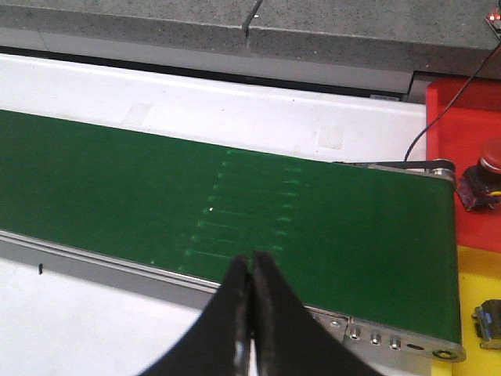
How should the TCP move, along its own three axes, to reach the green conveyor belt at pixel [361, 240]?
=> 0.090 meters right, 0.091 meters down and 0.188 meters forward.
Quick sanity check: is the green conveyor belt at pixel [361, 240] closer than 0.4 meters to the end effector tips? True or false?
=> True.
